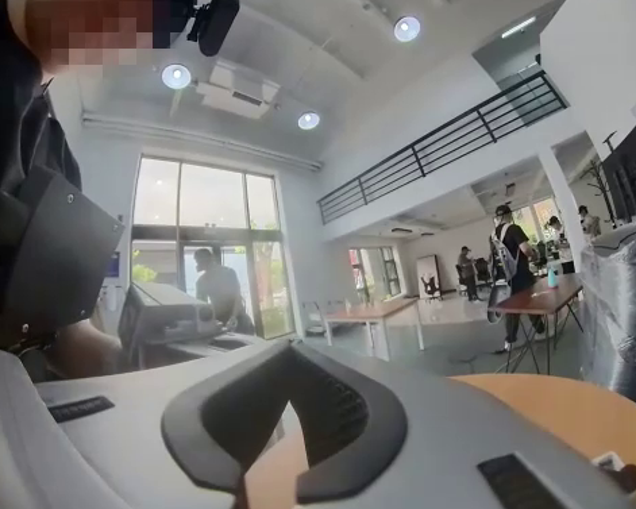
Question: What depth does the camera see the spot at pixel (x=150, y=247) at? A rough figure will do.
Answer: 3.77 metres, roughly.

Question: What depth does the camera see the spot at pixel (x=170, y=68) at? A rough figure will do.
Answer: 2.34 metres, roughly.

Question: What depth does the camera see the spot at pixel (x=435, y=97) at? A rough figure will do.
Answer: 3.95 metres, roughly.

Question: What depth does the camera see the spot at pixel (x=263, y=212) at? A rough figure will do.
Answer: 6.04 metres, roughly.

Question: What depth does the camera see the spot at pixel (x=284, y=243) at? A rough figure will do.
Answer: 6.09 metres, roughly.

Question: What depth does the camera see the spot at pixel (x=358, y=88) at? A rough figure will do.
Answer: 5.28 metres, roughly.

